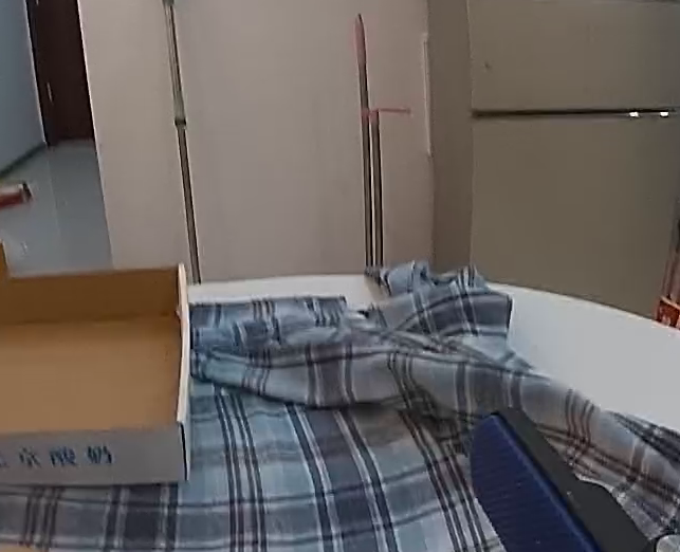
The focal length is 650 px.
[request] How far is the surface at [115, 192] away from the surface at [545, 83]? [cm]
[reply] Around 119.3 cm, point to point.
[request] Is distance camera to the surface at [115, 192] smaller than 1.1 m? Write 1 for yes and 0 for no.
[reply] 0
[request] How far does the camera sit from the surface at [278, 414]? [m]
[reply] Maybe 0.379 m.
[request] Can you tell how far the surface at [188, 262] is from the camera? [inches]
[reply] Close to 73.0 in.
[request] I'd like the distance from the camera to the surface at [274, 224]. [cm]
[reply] Depth: 182.9 cm.
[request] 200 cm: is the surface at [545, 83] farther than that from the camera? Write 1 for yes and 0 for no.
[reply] 0
